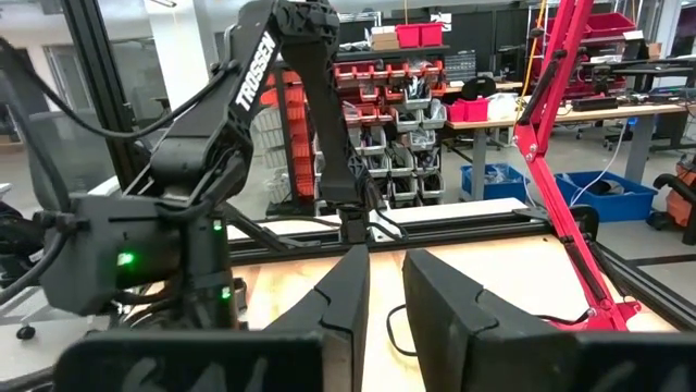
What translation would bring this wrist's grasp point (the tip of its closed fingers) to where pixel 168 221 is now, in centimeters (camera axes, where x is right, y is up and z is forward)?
(-14.5, 0.0, 14.9)

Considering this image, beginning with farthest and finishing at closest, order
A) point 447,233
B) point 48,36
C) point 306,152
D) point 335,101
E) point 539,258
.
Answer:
point 48,36, point 306,152, point 447,233, point 539,258, point 335,101

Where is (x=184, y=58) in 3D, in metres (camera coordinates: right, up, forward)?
(-1.699, 1.423, 3.582)

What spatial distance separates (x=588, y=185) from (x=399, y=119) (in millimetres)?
1471

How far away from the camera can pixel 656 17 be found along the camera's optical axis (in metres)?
4.389

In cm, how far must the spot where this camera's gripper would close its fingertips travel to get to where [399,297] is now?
42.9

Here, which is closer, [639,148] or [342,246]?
[342,246]

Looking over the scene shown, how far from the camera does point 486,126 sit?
211.1 centimetres

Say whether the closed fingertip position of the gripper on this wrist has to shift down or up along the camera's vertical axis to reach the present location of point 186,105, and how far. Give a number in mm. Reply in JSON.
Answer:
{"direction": "up", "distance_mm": 101}

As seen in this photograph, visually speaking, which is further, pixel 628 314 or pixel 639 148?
pixel 639 148

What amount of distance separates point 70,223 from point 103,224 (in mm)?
19

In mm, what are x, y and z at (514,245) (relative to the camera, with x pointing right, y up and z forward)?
(293, -86, 622)

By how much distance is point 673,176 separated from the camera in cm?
210.8

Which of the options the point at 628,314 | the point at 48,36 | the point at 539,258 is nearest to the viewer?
the point at 628,314

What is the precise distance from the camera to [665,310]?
0.433m

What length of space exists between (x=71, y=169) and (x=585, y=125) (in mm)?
5196

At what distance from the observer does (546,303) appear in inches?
18.66

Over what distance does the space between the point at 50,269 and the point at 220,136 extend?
0.145m

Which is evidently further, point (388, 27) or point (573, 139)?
point (573, 139)

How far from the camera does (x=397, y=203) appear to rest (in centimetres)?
234.4

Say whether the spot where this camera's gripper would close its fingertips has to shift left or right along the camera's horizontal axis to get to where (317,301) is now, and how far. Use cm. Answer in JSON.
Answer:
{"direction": "left", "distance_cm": 1.7}

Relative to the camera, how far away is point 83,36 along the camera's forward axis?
0.492 m

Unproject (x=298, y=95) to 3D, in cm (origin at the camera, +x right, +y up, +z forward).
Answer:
(-35.0, 69.3, 239.3)

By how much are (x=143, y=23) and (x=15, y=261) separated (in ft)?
12.720

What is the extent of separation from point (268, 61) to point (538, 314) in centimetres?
43.0

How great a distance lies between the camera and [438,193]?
239.4cm

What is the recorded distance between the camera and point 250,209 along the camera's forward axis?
2.735 meters
